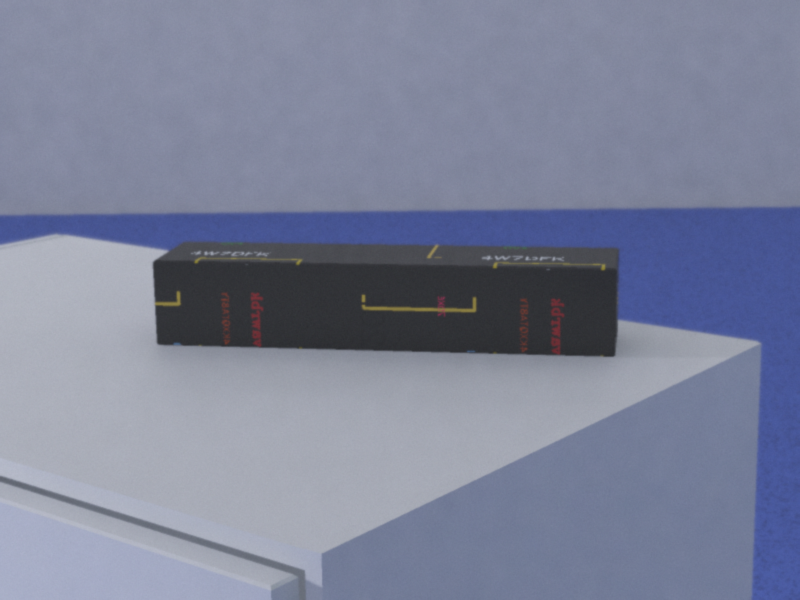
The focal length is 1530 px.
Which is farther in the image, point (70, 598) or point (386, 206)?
point (386, 206)

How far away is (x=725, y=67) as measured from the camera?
4.293 m

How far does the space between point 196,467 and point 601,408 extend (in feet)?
0.523

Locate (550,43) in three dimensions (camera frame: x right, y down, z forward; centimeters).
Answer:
(42.4, -72.2, 429.5)

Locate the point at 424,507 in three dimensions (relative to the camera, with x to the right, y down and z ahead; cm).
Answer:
(0.8, 6.6, 48.6)

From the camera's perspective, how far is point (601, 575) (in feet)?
1.917

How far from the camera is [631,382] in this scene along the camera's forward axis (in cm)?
61.8

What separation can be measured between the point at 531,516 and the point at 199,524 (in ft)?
0.408

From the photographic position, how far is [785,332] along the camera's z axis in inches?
116.94

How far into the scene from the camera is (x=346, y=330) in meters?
0.672

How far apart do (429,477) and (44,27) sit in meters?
4.043

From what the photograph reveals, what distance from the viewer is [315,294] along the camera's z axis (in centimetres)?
67.1

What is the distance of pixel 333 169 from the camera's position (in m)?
4.397

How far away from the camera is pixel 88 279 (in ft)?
2.725

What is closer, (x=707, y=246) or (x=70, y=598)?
(x=70, y=598)

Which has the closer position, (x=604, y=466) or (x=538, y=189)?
(x=604, y=466)

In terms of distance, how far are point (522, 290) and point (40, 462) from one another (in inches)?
8.85
